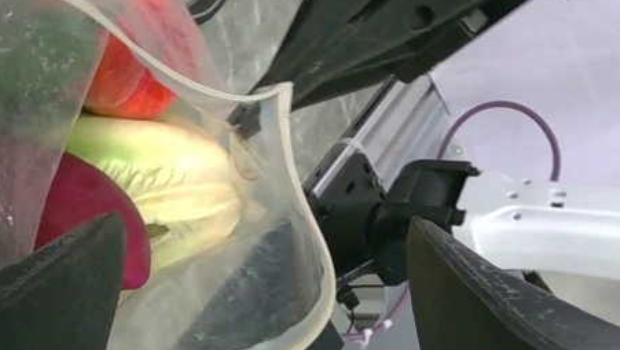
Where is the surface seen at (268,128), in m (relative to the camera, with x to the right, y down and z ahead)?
(-0.015, -0.017, 0.214)

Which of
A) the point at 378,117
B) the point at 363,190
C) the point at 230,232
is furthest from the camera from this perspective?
the point at 378,117

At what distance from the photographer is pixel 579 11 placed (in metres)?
0.60

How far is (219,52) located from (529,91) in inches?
14.73

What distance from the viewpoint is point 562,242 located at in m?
0.39

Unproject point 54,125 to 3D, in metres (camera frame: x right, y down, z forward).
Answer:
(-0.087, -0.017, 0.197)

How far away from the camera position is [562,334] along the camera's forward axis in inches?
3.11

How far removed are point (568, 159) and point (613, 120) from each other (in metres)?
0.07

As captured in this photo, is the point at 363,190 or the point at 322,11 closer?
the point at 322,11

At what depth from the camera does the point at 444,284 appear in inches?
4.46

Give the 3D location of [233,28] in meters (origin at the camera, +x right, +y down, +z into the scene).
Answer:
(-0.067, -0.127, 0.506)

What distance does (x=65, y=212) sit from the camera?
0.703 feet

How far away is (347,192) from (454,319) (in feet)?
1.55

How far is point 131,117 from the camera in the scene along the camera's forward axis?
0.900ft

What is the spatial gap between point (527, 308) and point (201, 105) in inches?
5.40

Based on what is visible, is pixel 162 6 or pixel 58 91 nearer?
pixel 58 91

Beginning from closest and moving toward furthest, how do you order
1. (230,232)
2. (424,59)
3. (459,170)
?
(424,59) < (230,232) < (459,170)

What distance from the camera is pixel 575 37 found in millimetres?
613

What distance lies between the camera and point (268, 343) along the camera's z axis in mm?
235

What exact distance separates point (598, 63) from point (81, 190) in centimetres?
56.3

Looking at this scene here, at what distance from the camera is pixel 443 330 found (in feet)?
0.38

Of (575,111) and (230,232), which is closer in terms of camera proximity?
(230,232)

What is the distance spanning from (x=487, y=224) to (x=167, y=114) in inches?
9.36
